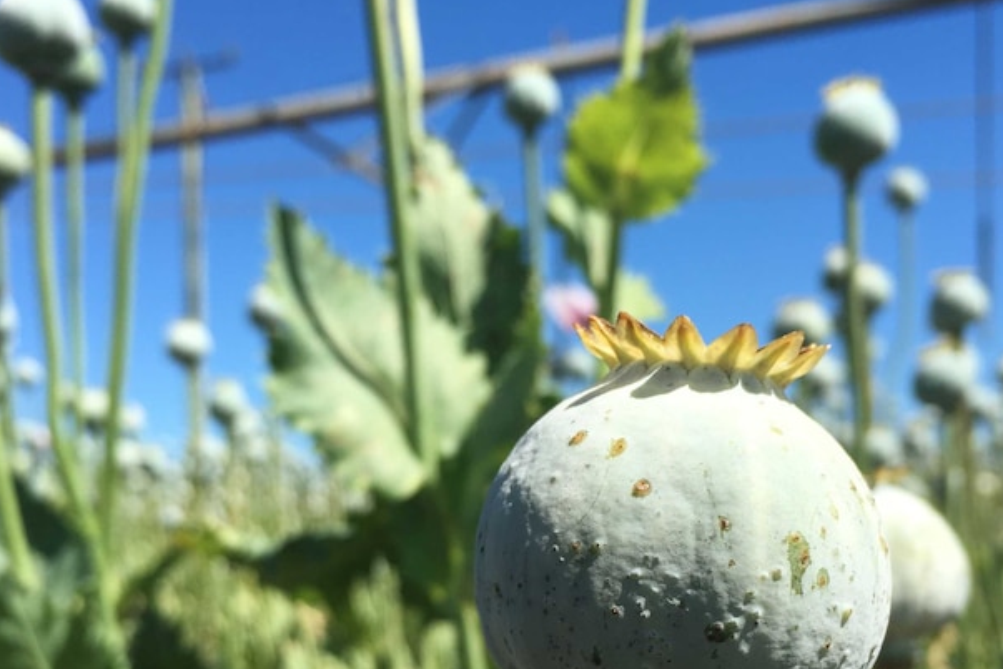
Prompt: How far is the green foliage at 637,140 located from pixel 483,303? (Unit: metres) Leave out the unit.
Response: 0.087

Prompt: Estimate the camera's range to the blurred poppy pod at 37,22. (Unit: metres) Leave out the unit.
Response: 0.675

Prompt: Quick one: depth of the serrated leaf at 358,365? (Unit: metres) Leave out the unit.
Response: 0.640

Prompt: what is distance of the green foliage at 637,140 to the camera
(Unit: metres) Leave out the unit.
Response: 0.628

Prompt: Pixel 451,521 and pixel 609,599: which one is nearer to the camera?
Response: pixel 609,599

Prompt: Can you tell how far pixel 483,303 is from the camera? (Unit: metres) Leave out the unit.
Response: 0.668

